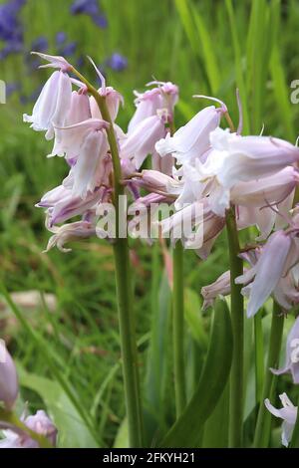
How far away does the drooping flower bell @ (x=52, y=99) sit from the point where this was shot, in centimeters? 29.0 centimeters from the camera.
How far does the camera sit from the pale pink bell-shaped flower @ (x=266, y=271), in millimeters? It's 268 millimeters away.
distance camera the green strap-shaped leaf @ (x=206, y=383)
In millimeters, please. I'd estimate 296 millimeters.
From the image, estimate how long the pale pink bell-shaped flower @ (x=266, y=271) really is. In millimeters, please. Best guess, 21 millimeters.
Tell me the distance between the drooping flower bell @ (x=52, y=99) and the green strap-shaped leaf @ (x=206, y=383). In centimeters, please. Looks like 8.2 centimeters.
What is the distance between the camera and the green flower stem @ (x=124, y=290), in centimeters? Depth: 30.2 centimeters.
